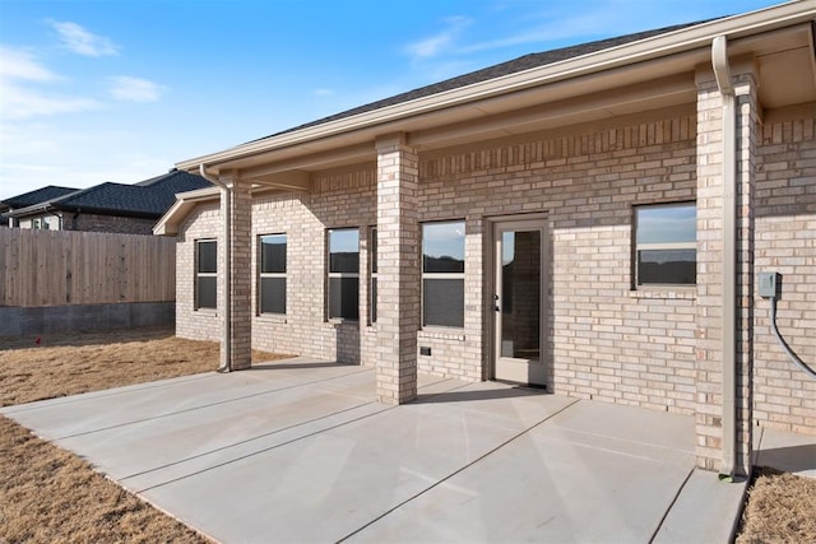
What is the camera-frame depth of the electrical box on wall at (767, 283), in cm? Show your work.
Opposite edges: (769, 271), (769, 299)
Physical size across the line of sight ≈ 22.2 cm
Size in pixels = 299 − 271 = 28 px
Focal length ≈ 480 px
Depth = focal length × physical size / size in pixels = 480 × 22.2 / 28 = 380.6 cm
